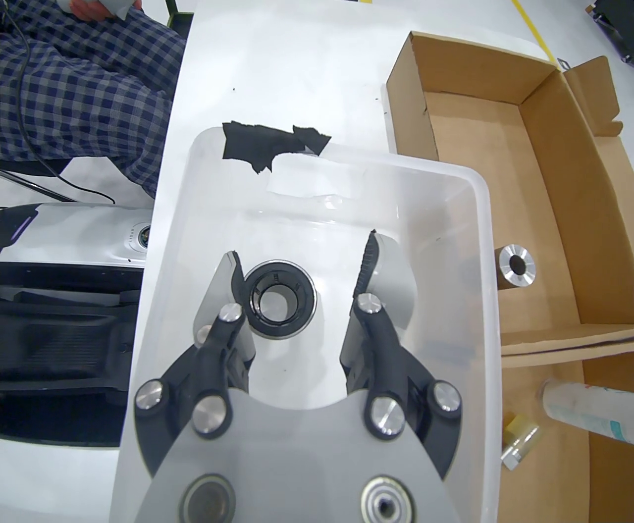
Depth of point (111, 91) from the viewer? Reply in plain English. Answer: 0.302 meters or so.
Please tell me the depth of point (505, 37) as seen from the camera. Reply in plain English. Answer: That's 0.362 meters.
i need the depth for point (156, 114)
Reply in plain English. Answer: I'd say 0.327 meters.
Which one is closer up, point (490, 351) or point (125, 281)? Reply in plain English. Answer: point (490, 351)
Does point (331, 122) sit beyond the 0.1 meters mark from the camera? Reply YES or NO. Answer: YES
